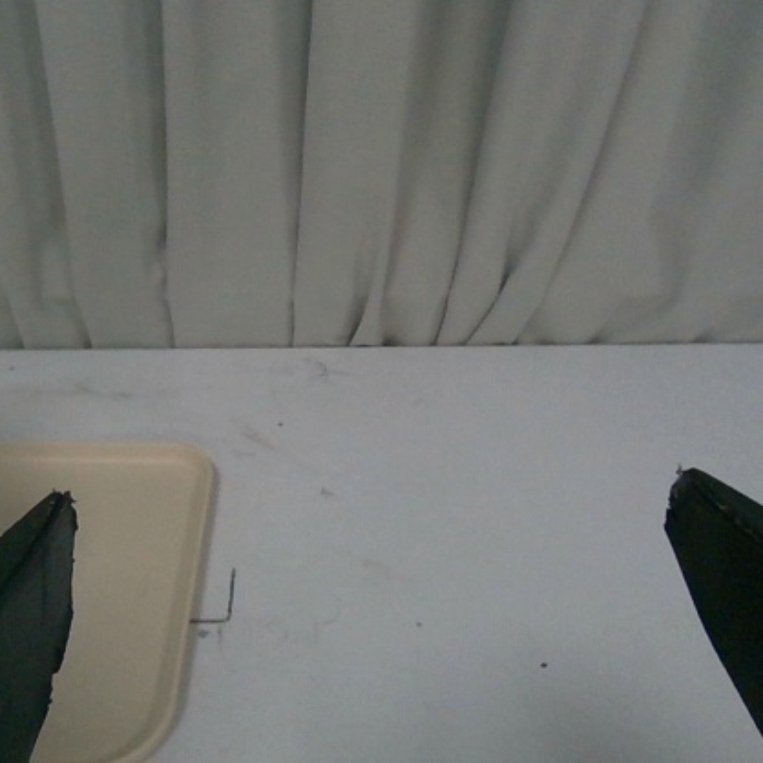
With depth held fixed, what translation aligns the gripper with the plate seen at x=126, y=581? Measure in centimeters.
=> 9.7cm to the left, 26.1cm down
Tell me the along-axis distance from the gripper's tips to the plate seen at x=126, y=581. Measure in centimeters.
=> 21.2cm
